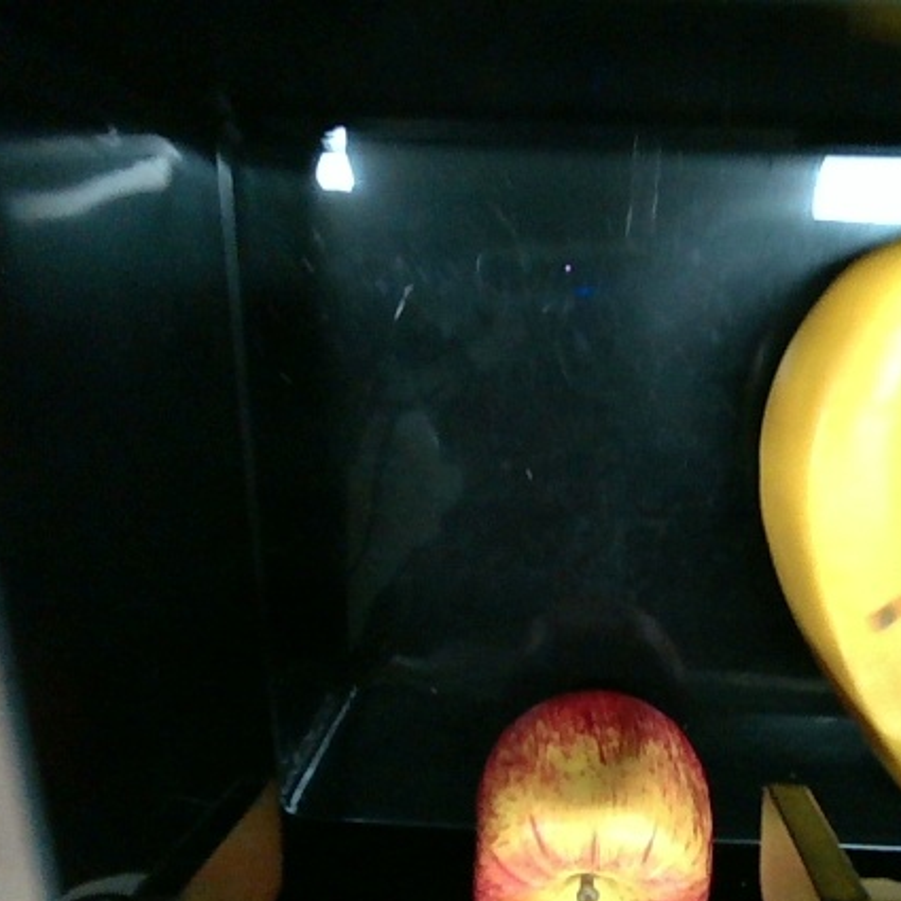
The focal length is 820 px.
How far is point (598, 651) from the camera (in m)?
0.26
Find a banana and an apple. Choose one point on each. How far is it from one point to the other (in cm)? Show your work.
Banana: at (870, 365), depth: about 18.8 cm
Apple: at (592, 880), depth: about 21.3 cm
Offset across the image: about 14.4 cm
Depth offset = 21.3 - 18.8 = 2.5 cm
Straight-line distance = sqrt(offset across the image^2 + depth offset^2) = sqrt(14.4^2 + 2.5^2) = 14.6 cm
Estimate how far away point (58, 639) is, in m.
0.17
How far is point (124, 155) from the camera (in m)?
0.18
